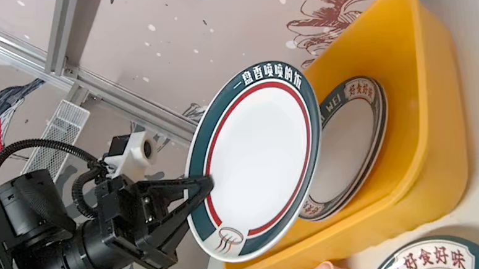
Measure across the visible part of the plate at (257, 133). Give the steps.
True span ≈ 17.7 cm
Edges: (218, 258), (284, 63)
Span in pixels = √((284 - 218)² + (258 - 63)²) = 206 px
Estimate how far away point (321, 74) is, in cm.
55.8
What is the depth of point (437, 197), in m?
0.324
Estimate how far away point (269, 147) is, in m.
0.392
